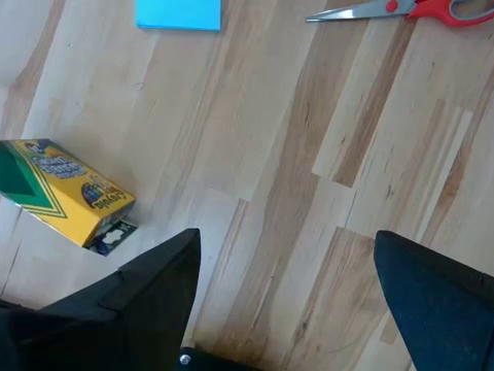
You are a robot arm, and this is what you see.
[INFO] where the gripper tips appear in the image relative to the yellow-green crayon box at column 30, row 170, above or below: below
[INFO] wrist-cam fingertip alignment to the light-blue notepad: left: 9.8cm, then up: 9.8cm
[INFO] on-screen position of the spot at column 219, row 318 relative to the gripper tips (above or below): below
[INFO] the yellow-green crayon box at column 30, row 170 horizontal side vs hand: left
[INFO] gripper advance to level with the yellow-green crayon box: 13.8cm
